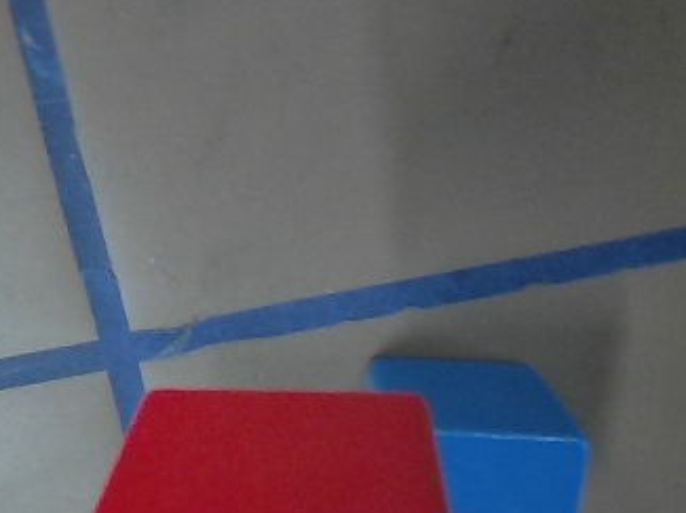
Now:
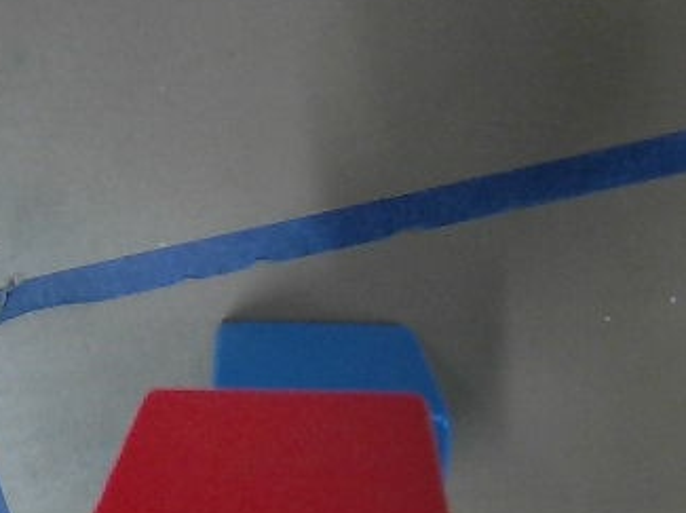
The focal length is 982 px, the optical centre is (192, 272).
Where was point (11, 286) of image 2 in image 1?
[196, 322]
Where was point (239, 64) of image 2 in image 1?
[405, 145]
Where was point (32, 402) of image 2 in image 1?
hidden
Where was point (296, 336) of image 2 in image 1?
[440, 372]
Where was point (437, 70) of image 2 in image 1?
[569, 155]
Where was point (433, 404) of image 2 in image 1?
[572, 430]
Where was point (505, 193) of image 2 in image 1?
[619, 257]
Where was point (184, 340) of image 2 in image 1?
[340, 373]
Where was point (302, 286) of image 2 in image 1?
[444, 330]
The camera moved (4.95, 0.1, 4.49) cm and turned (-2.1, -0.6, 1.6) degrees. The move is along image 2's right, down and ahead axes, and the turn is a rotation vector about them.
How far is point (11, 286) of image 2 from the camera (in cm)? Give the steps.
Match in image 1: (196, 322)
Lens distortion: small
With the camera's turn undone = (196, 322) rotated by (2.1, 0.6, -1.6) degrees = (207, 286)
Shift in x = 207 - 11 = 196 px
Pixels from centre = 207 - 192 = 15 px
Depth = (focal length × move right - pixels from centre × move ahead) / shift = (982 × 4.95 - 15 × 4.49) / 196 = (4860.9 - 67.35) / 196 = 4793.55 / 196 = 24.5 cm
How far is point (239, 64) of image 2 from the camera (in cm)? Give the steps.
Match in image 1: (405, 145)
Lens distortion: small
With the camera's turn undone = (405, 145) rotated by (2.1, 0.6, -1.6) degrees = (413, 102)
Shift in x = 413 - 239 = 174 px
Pixels from centre = 413 - 192 = 221 px
Depth = (focal length × move right - pixels from centre × move ahead) / shift = (982 × 4.95 - 221 × 4.49) / 174 = (4860.9 - 992.29) / 174 = 3868.61 / 174 = 22.2 cm
